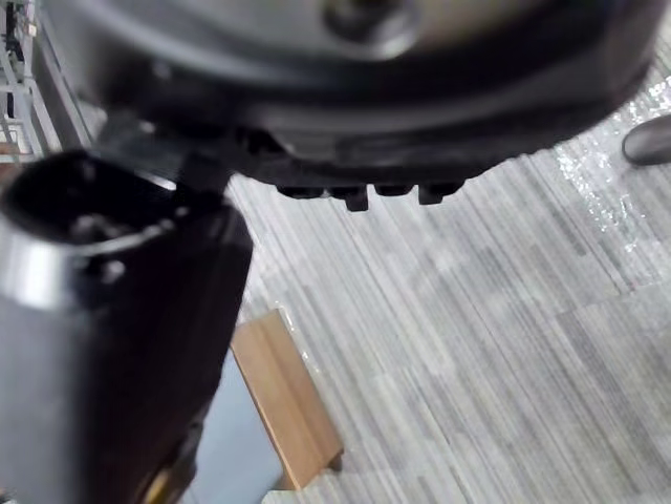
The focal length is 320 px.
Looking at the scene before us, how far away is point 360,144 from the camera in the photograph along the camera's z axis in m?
0.057

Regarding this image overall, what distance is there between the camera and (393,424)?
1.056 m

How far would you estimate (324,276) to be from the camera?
3.630ft

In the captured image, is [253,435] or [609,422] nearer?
[609,422]

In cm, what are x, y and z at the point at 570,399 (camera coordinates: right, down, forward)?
(49.3, 30.2, 68.6)

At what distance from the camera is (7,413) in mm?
46

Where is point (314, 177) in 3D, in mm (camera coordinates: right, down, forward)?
(-6, -18, 72)

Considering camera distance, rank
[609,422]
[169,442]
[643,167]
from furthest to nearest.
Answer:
[609,422]
[643,167]
[169,442]

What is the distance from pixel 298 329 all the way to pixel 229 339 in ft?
4.089

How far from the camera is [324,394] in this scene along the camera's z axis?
123.0 centimetres

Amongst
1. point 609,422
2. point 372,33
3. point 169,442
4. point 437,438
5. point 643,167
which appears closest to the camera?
point 372,33

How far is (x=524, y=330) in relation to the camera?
708 mm

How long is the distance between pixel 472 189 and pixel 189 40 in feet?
2.407

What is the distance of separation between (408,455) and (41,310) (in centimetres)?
122.1

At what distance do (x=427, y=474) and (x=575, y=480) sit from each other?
0.430 meters

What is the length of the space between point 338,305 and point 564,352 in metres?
0.645

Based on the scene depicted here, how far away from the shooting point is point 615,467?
66.9 centimetres

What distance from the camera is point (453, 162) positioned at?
0.064m

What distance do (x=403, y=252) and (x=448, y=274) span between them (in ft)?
0.435

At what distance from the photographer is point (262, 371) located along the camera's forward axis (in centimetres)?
112.1

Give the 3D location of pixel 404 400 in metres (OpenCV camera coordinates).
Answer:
(0.195, 0.444, 1.001)

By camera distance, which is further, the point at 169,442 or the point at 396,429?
the point at 396,429

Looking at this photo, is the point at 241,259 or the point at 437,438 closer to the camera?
the point at 241,259
